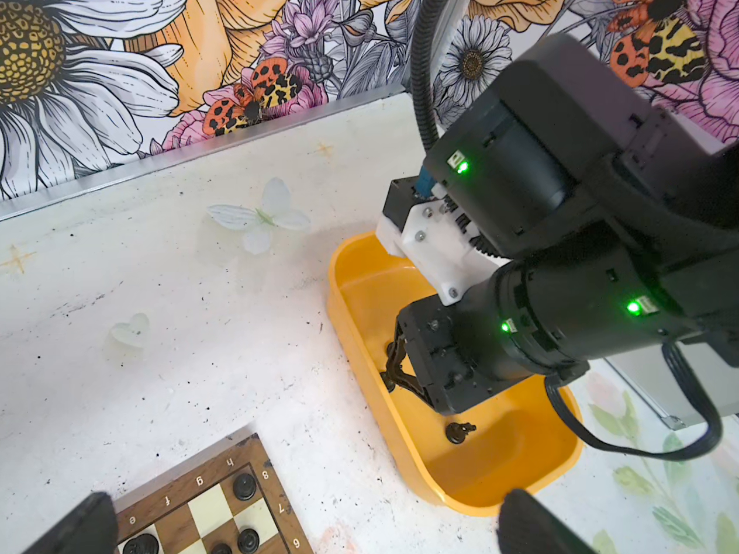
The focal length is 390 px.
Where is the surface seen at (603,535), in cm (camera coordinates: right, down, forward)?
(20.6, 21.8, 38.5)

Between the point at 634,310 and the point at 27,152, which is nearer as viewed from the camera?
the point at 634,310

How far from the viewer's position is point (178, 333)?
35.4 cm

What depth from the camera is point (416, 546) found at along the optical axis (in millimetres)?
327

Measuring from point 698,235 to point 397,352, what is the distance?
0.204 meters

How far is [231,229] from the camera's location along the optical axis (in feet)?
1.422

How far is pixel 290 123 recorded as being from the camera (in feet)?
1.833

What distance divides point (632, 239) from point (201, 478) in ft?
0.996

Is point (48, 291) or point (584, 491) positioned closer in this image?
point (48, 291)

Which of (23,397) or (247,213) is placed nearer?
(23,397)

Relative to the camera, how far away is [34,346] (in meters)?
0.307

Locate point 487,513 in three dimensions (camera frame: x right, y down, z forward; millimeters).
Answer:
(82, 159, 294)

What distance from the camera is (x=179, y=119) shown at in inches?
18.46

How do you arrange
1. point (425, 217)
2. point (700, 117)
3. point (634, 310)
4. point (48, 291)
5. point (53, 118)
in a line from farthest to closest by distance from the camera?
point (700, 117), point (53, 118), point (48, 291), point (425, 217), point (634, 310)

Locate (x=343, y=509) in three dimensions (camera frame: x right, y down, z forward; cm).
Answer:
(-2.4, 18.1, 32.3)

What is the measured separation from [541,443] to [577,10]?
0.477 metres

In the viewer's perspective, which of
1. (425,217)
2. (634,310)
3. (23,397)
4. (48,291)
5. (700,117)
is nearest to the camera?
(634,310)

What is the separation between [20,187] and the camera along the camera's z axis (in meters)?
0.388

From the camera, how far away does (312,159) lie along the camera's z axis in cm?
53.0

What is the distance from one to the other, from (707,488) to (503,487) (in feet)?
0.820

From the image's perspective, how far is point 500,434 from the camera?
40.1 cm

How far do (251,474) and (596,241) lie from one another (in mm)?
275

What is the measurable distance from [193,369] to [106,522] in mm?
280
